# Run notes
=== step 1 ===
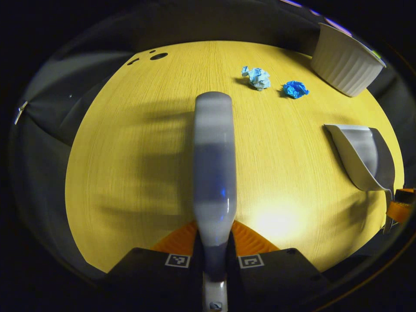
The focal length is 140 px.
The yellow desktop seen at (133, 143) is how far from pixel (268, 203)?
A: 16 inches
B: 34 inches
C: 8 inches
C
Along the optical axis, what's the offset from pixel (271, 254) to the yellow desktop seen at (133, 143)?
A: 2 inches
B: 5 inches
B
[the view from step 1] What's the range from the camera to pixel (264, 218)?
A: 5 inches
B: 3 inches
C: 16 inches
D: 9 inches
A
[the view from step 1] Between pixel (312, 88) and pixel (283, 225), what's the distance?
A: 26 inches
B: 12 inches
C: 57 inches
B
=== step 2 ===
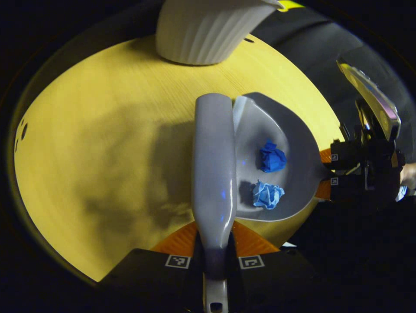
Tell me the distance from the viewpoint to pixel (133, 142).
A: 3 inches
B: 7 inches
B
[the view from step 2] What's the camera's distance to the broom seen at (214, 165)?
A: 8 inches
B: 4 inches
B
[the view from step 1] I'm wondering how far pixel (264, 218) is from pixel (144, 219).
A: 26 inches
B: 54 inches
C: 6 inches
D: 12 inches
C
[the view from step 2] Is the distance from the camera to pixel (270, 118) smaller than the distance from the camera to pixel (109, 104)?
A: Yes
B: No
B
